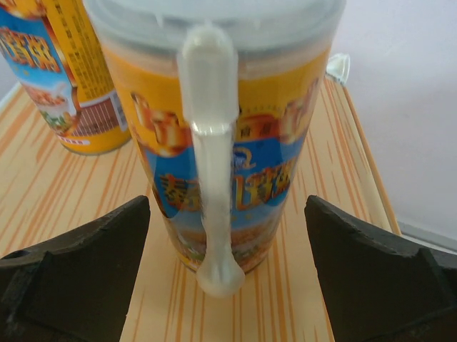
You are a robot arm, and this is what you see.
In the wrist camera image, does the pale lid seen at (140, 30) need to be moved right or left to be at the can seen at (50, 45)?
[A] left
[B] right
A
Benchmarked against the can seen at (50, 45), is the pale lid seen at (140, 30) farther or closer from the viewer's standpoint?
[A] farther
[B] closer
B
